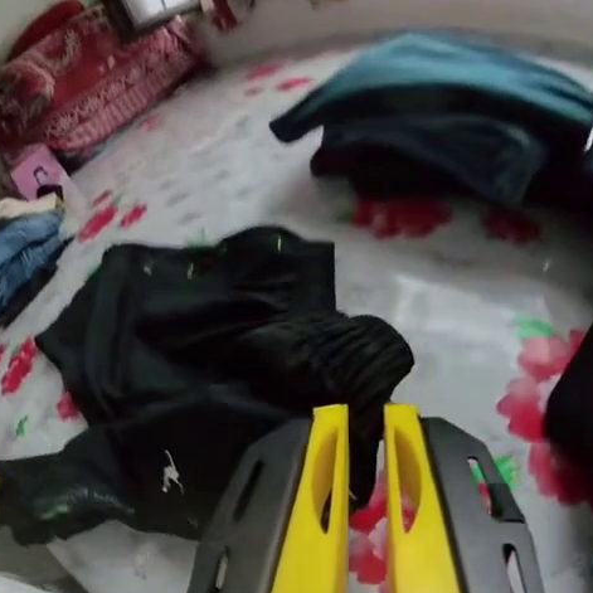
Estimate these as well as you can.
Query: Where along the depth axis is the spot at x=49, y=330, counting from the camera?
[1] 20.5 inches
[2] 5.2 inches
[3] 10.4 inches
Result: 1
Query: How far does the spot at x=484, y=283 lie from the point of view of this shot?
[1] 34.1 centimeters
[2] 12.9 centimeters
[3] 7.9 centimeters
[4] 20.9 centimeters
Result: 1
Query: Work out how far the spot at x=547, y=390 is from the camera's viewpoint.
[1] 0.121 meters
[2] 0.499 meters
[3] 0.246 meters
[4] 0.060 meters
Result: 3
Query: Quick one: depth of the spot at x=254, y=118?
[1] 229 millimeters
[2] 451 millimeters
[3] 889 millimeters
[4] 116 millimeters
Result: 3
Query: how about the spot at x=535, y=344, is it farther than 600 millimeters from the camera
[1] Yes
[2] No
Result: 2
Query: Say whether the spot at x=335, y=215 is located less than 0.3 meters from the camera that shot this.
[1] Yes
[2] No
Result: 2
